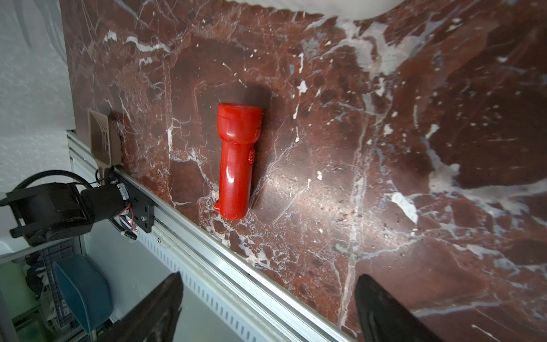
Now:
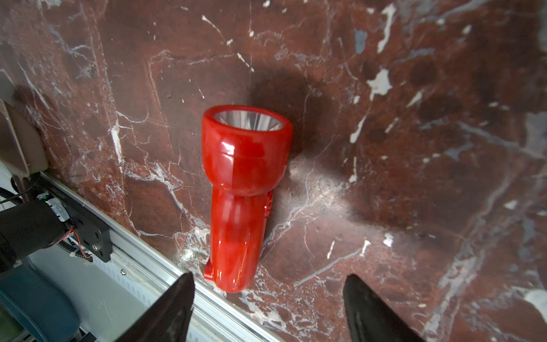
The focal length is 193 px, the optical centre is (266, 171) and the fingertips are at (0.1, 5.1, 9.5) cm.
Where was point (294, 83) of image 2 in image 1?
[265, 91]
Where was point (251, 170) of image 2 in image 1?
[240, 127]
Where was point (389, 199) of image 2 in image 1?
[315, 149]
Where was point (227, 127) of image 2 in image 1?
[228, 105]
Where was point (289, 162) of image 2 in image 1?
[263, 131]
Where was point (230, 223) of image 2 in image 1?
[230, 162]
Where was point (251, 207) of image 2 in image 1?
[242, 151]
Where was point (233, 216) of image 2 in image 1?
[232, 157]
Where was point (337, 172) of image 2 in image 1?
[289, 137]
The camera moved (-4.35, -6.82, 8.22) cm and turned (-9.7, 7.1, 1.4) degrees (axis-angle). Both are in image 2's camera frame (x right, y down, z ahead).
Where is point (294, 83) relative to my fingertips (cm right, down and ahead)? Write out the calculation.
In image 1: (265, 91)
Lens distortion: small
Without the rotation = (265, 91) rotated by (9.7, -7.1, -1.4) degrees = (237, 49)
Shift in x = 237 - 294 = -57 px
Pixels from centre = 237 - 266 = -29 px
Depth = (focal length * move right - pixels from centre * move ahead) / shift = (193 * (-4.35) - (-29) * 8.22) / (-57) = (-839.55 - (-238.38)) / (-57) = -601.17 / (-57) = 10.5 cm
Right of the camera ≈ 1.5 cm
Down from the camera ≈ -4.5 cm
Offset = (right, down, depth) - fingertips = (1.5, -4.5, 10.5) - (0.1, 5.1, 9.5) = (1.4, -9.6, 1.0) cm
Between the fingers? no
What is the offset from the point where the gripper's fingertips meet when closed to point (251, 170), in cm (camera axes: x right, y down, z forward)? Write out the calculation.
In image 1: (240, 127)
Lens distortion: small
Without the rotation = (240, 127) rotated by (9.7, -7.1, -1.4) degrees = (211, 90)
Shift in y = 90 - 170 = -80 px
Pixels from centre = 90 - 171 = -81 px
Depth = (focal length * move down - pixels from centre * move ahead) / shift = (193 * (-6.82) - (-81) * 8.22) / (-80) = (-1316.26 - (-665.82)) / (-80) = -650.44 / (-80) = 8.1 cm
Right of the camera = (x - centre x) * depth / focal length = (251 - 266) * 8.1 / 193 = -0.6 cm
Down from the camera = (y - centre y) * depth / focal length = (170 - 171) * 8.1 / 193 = 0.0 cm
Offset = (right, down, depth) - fingertips = (-0.6, 0.0, 8.1) - (0.1, 5.1, 9.5) = (-0.7, -5.1, -1.4) cm
Between the fingers? no
